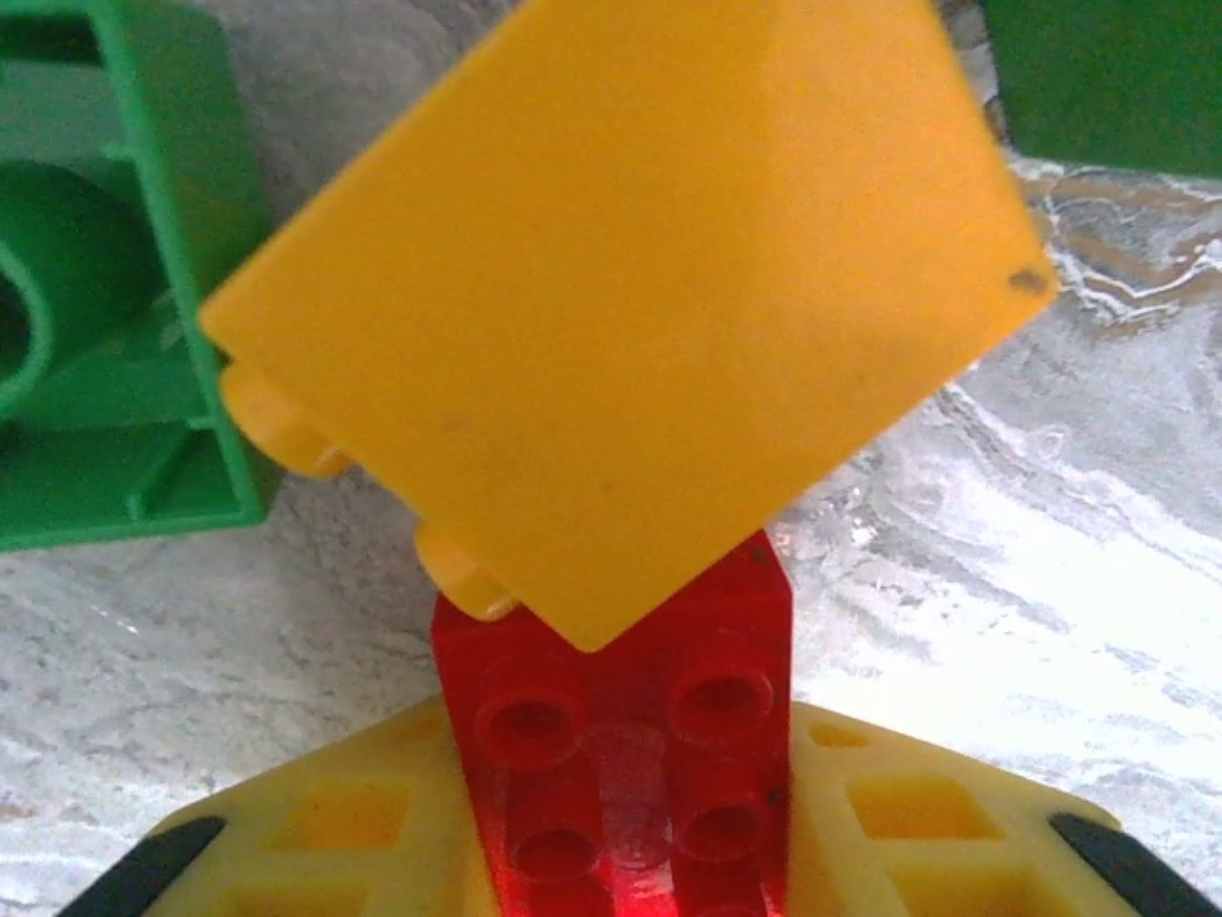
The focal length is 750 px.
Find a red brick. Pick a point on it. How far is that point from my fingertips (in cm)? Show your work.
Where the fingertips would meet: pixel (630, 741), depth ≈ 9.3 cm
Red brick: pixel (621, 661), depth ≈ 6.5 cm
Forward = object depth − fingertip depth = 6.5 − 9.3 = -2.8 cm
Right of the fingertips ≈ -0.1 cm
Down from the fingertips ≈ -1.7 cm
Distance = √(forward² + right² + down²) = √((-2.8)² + (-0.1)² + (-1.7)²) = 3.3 cm
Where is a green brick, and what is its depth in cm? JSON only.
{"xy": [107, 285], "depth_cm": 5.1}
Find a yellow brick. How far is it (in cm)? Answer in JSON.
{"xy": [611, 285], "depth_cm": 4.0}
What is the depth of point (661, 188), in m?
0.04
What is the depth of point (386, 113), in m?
0.06
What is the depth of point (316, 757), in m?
0.07
